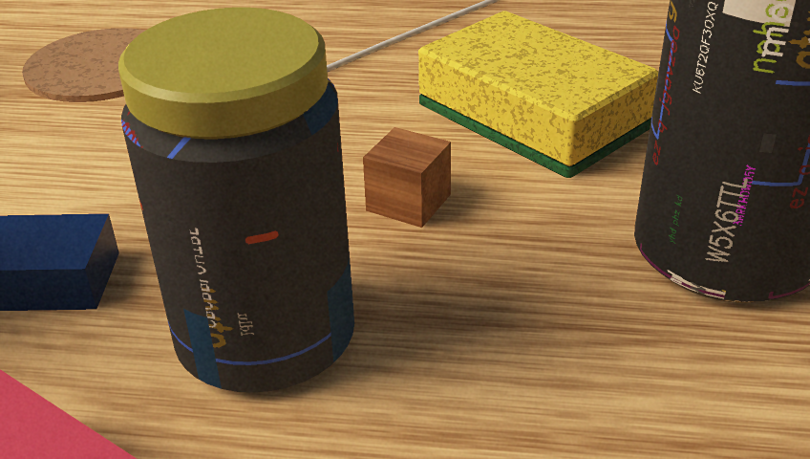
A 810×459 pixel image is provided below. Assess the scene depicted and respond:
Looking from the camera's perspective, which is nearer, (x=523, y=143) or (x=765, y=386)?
(x=765, y=386)

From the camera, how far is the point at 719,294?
362 millimetres

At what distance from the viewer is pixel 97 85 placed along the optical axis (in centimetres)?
51.9

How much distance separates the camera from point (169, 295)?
0.317 metres

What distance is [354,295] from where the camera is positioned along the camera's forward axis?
0.379m

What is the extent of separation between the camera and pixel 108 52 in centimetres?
55.3

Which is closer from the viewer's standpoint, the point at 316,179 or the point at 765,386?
the point at 316,179

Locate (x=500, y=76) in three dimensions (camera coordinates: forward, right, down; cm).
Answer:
(45.4, 4.6, -7.4)

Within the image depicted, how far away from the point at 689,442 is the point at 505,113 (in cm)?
19.4

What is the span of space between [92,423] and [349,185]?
16.7cm

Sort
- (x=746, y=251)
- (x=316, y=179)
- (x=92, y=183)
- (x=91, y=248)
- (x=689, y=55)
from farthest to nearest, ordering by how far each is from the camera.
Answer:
(x=92, y=183), (x=91, y=248), (x=746, y=251), (x=689, y=55), (x=316, y=179)

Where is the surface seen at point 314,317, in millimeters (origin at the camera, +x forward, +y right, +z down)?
(320, -31, 30)

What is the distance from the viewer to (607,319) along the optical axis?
363 mm

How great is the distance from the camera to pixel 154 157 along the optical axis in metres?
0.277

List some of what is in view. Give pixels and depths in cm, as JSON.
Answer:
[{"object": "jar", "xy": [242, 193], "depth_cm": 27.9}, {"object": "block", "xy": [407, 176], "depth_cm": 40.1}]

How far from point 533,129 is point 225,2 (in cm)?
27.0

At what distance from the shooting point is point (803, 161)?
323 millimetres

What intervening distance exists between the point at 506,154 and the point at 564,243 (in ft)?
0.244
